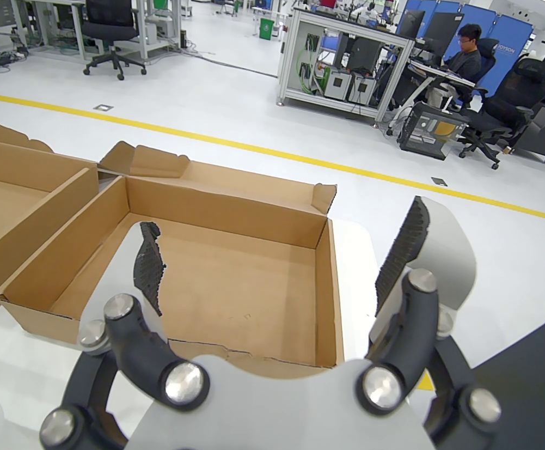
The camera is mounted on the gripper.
**Question:** Which is farther away in this picture, the spot at (164,2) or the spot at (196,18)?
**Answer:** the spot at (196,18)

**Question:** the camera and the spot at (296,32) more than 20 feet apart? Answer yes or no.
**Answer:** no

**Question:** What's the depth to the spot at (504,43)?
**Answer:** 12.7 feet

**Question:** What distance separates the spot at (296,32) from the spot at (237,53)?
**Answer:** 6.4 feet

**Question:** What is the distance between the camera and the spot at (202,46)?
**Answer:** 12.3 feet

**Question:** What's the camera's distance to the spot at (237,63)?
**Answer:** 11.2 feet

**Question:** distance from camera to the spot at (237,53)?
**Answer:** 12.4 feet

